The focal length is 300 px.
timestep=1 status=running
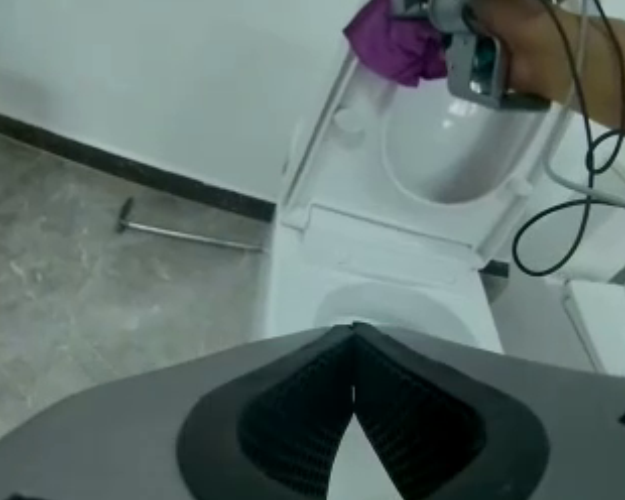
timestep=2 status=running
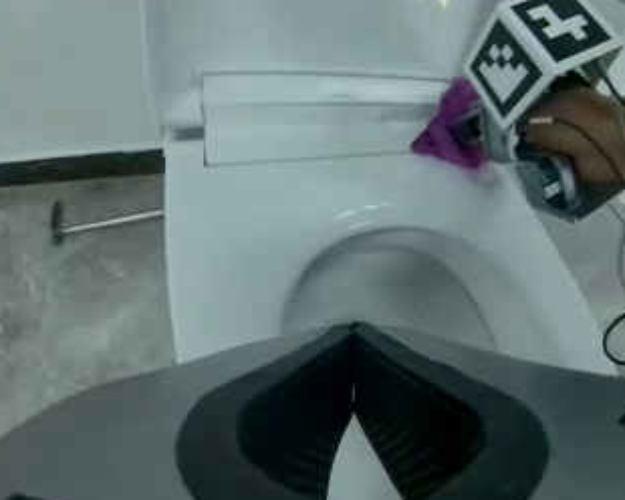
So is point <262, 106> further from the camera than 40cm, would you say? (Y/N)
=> N
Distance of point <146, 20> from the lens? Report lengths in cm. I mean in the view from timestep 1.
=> 58.1cm
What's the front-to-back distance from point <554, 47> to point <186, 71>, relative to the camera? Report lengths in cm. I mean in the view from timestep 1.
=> 55.2cm
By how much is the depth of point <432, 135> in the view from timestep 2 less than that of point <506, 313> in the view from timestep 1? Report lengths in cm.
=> 49.6cm
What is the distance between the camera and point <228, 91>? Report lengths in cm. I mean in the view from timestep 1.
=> 71.8cm
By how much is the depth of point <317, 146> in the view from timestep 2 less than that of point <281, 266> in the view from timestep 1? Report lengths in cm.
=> 13.0cm
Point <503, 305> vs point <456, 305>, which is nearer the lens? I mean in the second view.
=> Point <503, 305>
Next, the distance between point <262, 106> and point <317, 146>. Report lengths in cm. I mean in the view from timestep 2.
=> 6.8cm
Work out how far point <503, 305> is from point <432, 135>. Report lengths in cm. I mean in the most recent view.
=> 21.2cm
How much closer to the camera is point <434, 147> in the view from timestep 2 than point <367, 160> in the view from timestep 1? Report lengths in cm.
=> 8.0cm
